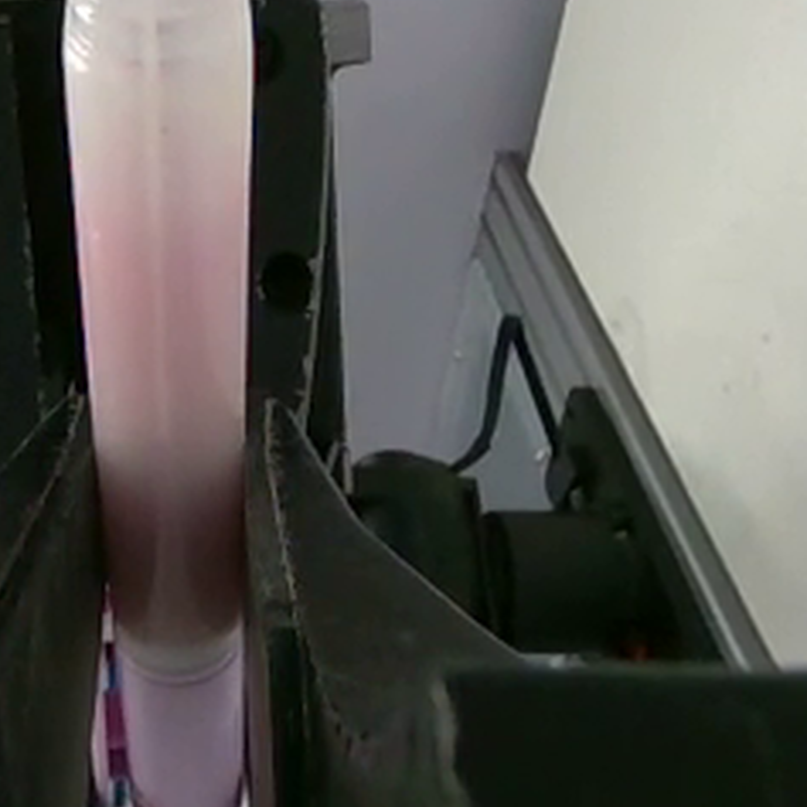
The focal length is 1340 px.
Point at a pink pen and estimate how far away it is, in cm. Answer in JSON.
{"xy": [154, 35], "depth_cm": 10.8}
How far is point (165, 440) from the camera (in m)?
0.13
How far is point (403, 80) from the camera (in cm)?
77.7
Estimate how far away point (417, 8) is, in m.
0.75
